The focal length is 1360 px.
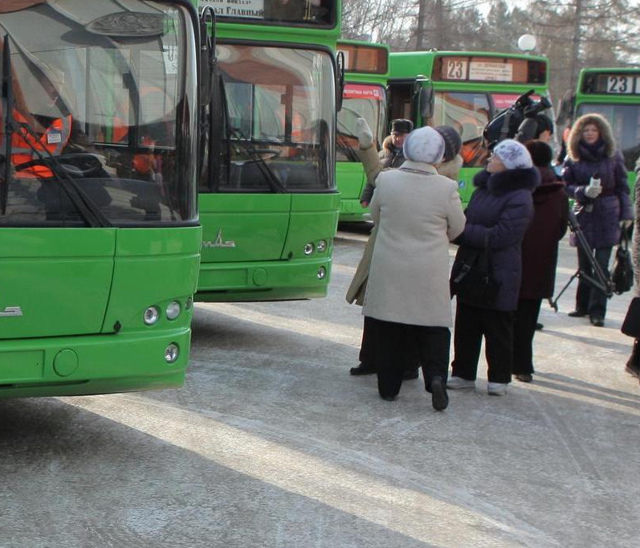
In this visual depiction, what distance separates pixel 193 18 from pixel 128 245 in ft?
4.20

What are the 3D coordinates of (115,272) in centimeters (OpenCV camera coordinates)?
(-103, -1, 688)

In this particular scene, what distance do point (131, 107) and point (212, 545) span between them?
242 centimetres

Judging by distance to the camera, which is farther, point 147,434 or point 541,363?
point 541,363

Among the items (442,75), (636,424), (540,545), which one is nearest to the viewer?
(540,545)

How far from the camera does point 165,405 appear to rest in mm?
8531

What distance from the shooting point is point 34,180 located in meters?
6.68

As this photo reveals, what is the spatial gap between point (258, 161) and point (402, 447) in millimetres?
3855

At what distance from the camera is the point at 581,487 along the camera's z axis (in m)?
7.09

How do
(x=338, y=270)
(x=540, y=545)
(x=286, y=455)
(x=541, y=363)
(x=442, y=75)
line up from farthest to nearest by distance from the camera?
(x=442, y=75) → (x=338, y=270) → (x=541, y=363) → (x=286, y=455) → (x=540, y=545)

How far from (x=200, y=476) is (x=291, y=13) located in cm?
546

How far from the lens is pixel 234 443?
7.56 m

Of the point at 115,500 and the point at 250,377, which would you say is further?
the point at 250,377

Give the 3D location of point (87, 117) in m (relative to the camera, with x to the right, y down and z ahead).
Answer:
(-1.15, -0.77, 6.81)

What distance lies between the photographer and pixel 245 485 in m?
6.67

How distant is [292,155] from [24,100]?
4.76 m

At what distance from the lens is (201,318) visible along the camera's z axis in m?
12.7

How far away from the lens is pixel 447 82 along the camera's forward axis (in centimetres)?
2179

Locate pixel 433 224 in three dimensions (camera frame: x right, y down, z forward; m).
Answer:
(0.73, -0.32, 8.81)

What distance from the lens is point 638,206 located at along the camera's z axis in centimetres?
1041

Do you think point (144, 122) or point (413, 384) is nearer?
point (144, 122)

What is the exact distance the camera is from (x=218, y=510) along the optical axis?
6.21 metres

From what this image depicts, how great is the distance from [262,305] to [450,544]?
799 cm
